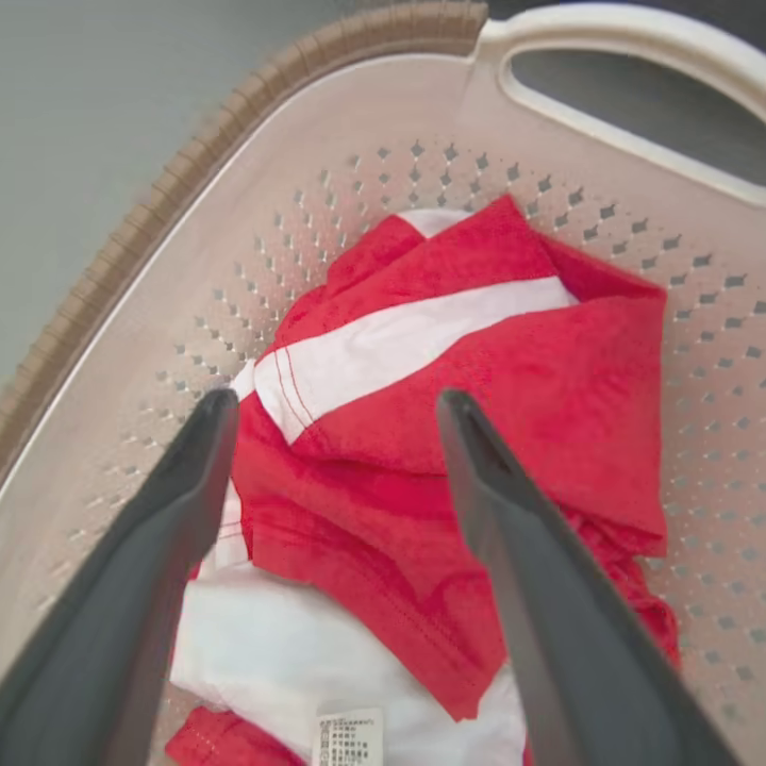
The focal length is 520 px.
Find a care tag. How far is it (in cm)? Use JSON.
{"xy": [348, 740], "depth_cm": 17.2}
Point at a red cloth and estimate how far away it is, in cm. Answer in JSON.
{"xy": [348, 514], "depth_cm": 18.8}
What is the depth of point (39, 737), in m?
0.049
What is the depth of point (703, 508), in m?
0.199
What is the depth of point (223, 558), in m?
0.211
